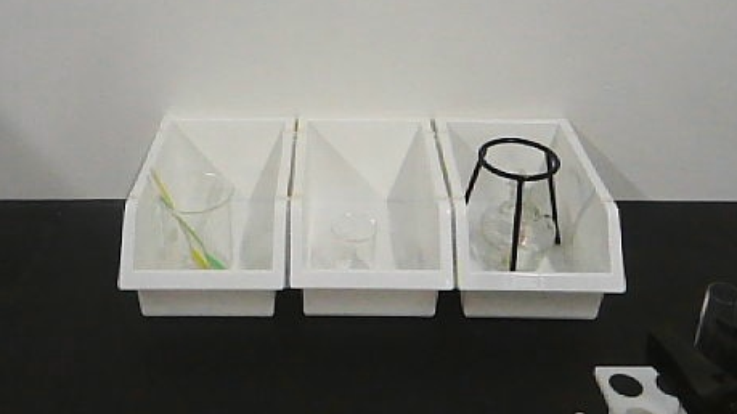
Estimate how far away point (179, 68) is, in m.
0.896
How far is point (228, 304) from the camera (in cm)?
76.7
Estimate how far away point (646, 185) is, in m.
0.963
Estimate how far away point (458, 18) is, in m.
0.869
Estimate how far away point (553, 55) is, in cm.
88.6
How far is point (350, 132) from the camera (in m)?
0.917
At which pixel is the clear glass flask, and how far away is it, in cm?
(495, 206), 94.7 cm
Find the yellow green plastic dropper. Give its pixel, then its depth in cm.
(201, 252), 84.6 cm
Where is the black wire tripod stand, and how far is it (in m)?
(517, 159), 0.920 m
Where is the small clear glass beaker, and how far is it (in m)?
(352, 233), 0.884 m
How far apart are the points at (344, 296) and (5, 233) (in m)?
0.427
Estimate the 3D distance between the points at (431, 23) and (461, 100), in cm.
10.1
